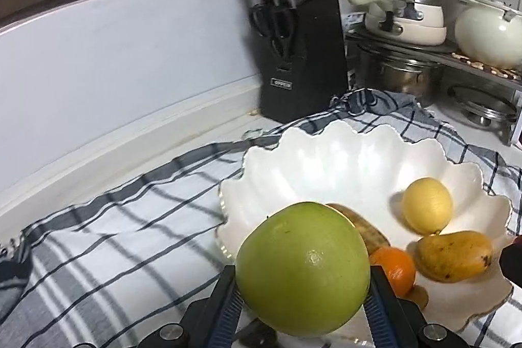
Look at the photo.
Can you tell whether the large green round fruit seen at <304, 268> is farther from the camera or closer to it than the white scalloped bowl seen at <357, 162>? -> Closer
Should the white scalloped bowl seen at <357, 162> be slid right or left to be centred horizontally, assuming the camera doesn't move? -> Left
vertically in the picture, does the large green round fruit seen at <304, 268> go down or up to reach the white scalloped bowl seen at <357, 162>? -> Up
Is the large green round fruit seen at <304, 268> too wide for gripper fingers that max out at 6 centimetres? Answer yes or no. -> No
